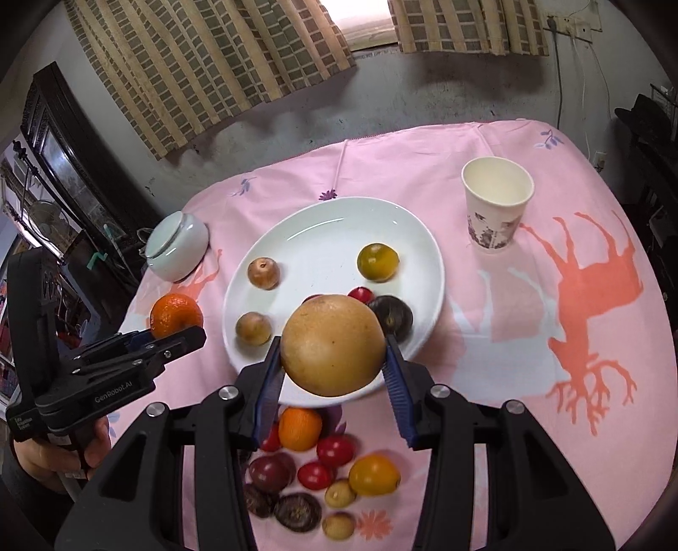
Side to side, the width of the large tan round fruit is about 4.4 centimetres.
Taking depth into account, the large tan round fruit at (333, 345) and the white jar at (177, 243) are 40.8 centimetres apart.
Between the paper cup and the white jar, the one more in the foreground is the paper cup.
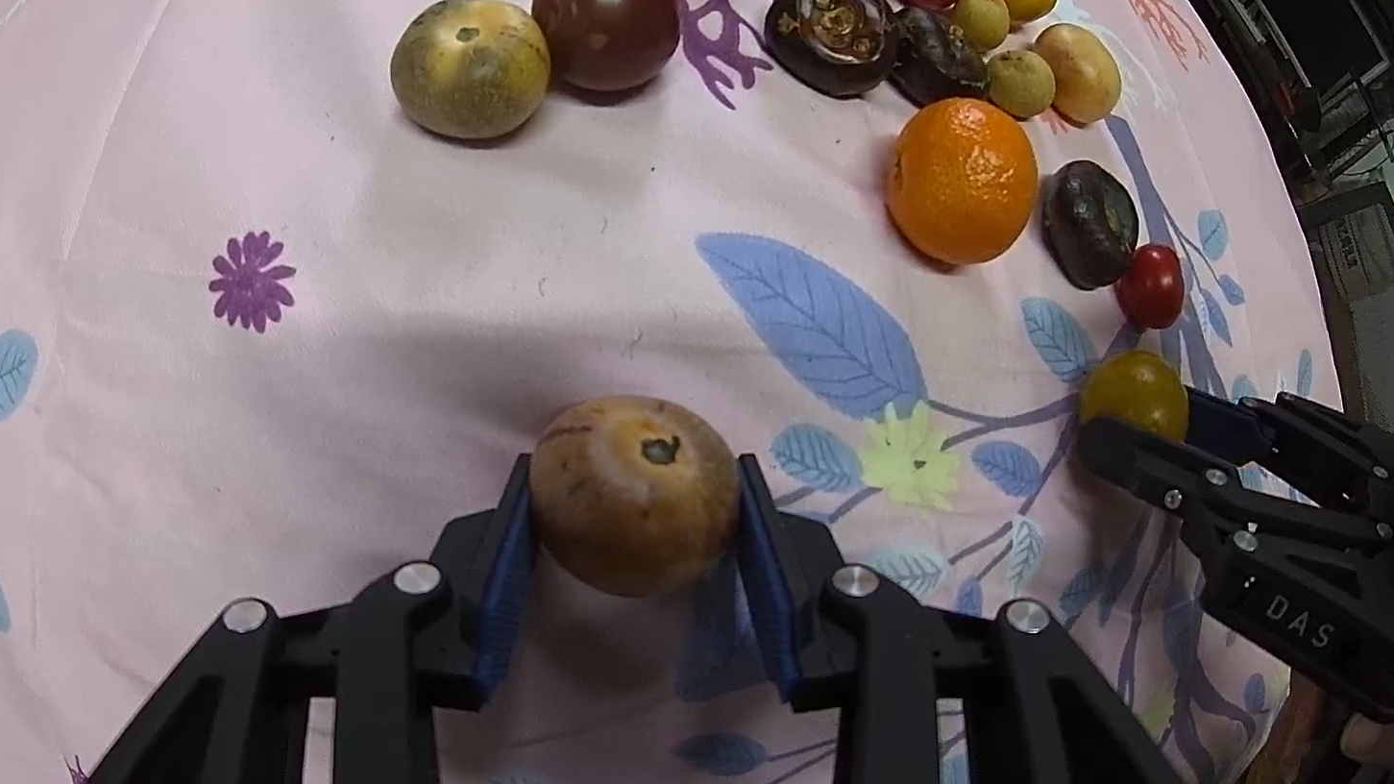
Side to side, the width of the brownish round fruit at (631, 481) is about 3.8 centimetres.
